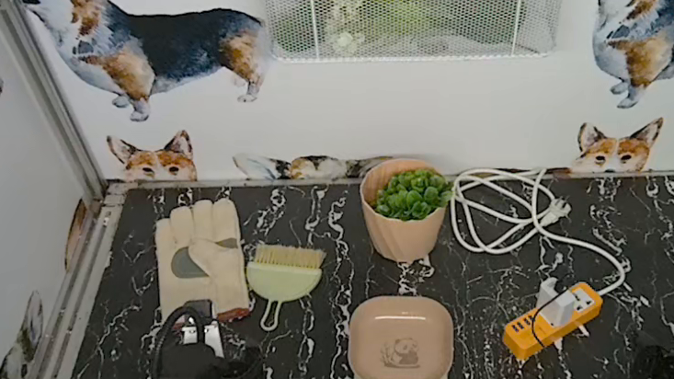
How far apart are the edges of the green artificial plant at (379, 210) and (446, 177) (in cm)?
11.4
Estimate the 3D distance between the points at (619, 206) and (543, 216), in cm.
14.4
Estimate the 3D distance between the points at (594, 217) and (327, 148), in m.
0.486
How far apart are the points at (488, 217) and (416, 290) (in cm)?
18.6
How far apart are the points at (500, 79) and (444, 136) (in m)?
0.150
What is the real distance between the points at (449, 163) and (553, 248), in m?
0.255
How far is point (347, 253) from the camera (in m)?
1.136
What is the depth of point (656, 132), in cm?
122.4
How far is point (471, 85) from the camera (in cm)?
114.2
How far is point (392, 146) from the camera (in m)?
1.237
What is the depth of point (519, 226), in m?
1.169
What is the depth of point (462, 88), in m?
1.143
